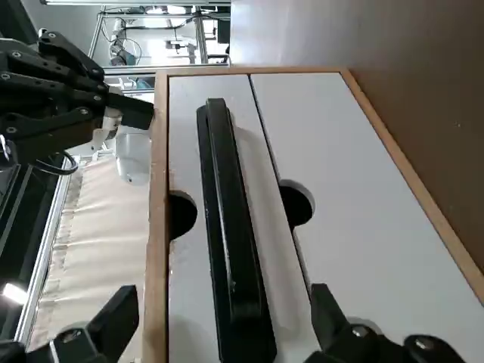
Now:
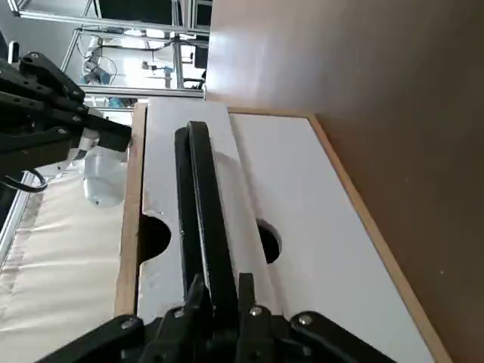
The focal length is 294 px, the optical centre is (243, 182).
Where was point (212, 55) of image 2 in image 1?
[234, 25]
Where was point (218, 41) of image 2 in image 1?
[240, 10]
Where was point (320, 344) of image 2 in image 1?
on the gripper
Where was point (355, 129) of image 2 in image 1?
[393, 78]
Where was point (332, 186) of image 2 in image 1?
[367, 142]
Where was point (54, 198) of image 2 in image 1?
[93, 180]
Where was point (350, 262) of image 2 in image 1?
[389, 220]
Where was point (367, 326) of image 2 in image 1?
[410, 284]
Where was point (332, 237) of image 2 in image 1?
[369, 194]
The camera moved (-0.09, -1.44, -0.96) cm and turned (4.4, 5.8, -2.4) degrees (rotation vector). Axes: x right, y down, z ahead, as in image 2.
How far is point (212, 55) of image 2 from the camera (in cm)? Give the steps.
Same point in image 1: (234, 25)
Lens distortion: small
With the camera's turn undone = (234, 25) rotated by (-4.4, -5.8, 2.4) degrees = (211, 51)
Shift in y = 51 − 55 = -4 px, too small to triangulate
Estimated depth ≈ 112.1 cm
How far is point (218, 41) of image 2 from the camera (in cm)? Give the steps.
Same point in image 1: (240, 10)
Lens distortion: small
With the camera's turn undone = (240, 10) rotated by (-4.4, -5.8, 2.4) degrees = (217, 38)
Shift in y = 38 − 41 = -3 px, too small to triangulate
Estimated depth ≈ 98.9 cm
